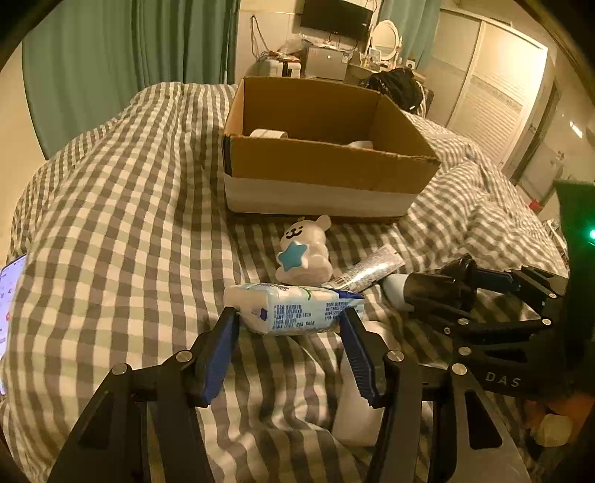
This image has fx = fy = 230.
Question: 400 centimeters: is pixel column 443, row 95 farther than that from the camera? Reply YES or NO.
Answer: NO.

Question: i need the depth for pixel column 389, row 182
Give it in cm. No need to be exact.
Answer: 20 centimeters.

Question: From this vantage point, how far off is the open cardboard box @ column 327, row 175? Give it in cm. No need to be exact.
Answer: 19 centimeters.

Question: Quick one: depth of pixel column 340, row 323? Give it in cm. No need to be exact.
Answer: 11 centimeters.

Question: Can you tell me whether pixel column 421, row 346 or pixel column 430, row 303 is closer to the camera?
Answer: Pixel column 430, row 303.

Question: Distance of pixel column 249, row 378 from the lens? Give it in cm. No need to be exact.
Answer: 13 centimeters.

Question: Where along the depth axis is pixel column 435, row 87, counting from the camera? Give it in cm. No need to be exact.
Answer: 177 centimeters.

